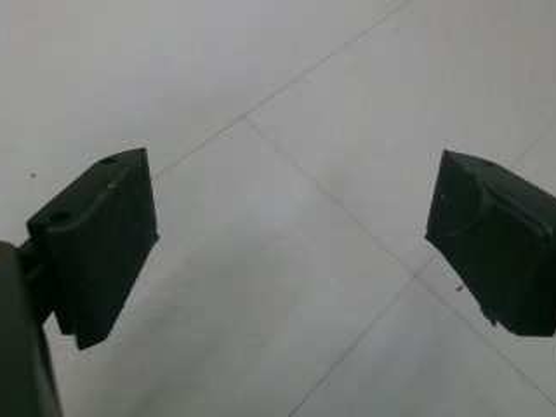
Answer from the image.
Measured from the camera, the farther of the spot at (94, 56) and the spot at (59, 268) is the spot at (94, 56).
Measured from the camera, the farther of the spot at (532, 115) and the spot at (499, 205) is the spot at (532, 115).
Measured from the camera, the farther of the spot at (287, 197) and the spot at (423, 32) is the spot at (423, 32).
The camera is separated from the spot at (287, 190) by 0.148 metres.
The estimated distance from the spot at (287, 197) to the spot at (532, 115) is 0.119 metres.
